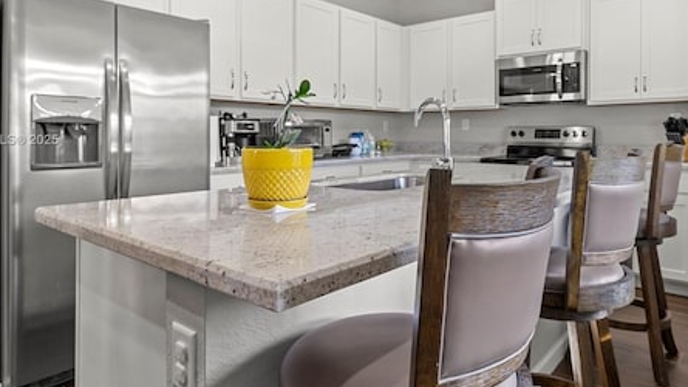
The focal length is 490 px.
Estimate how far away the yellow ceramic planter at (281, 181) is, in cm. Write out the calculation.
Opposite edges: (242, 176), (311, 176)
Physical span ≈ 18.0 cm
Apparent span = 311 - 242 = 69 px
Distance = focal length × physical span / apparent span = 490 × 18.0 / 69 = 127.8 cm
